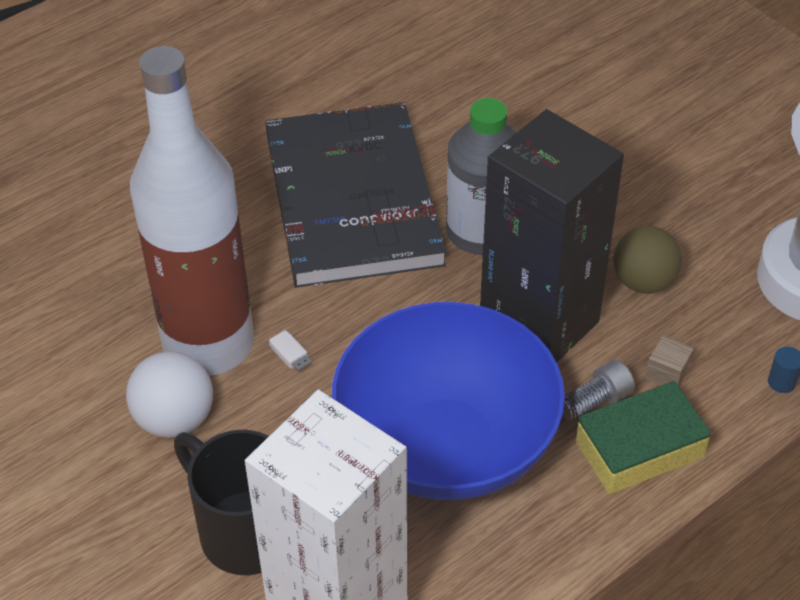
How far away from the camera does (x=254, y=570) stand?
1105 mm

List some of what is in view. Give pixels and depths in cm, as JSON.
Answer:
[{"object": "cylinder", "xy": [785, 370], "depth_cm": 119.2}, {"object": "plug", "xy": [290, 351], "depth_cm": 123.2}]

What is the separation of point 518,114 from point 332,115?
6.92 inches

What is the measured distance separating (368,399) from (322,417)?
0.255 m

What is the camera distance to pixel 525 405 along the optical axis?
1.183 m

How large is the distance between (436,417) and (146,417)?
22.6 cm

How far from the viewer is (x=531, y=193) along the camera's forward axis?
1100mm

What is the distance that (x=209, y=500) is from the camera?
1130 millimetres

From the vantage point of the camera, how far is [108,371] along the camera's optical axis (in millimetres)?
1232

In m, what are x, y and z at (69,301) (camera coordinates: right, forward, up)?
(-0.279, 1.280, -0.001)

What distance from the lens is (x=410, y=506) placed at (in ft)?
3.763

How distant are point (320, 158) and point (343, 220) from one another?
8.0cm

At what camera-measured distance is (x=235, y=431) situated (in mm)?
1093

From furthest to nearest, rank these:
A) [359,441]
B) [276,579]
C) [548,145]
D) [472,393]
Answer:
1. [472,393]
2. [548,145]
3. [276,579]
4. [359,441]

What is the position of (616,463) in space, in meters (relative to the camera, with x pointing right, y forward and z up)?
(0.162, 1.130, -0.122)

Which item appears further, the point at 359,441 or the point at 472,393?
the point at 472,393

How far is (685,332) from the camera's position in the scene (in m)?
1.254

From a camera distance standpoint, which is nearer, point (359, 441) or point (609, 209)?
point (359, 441)
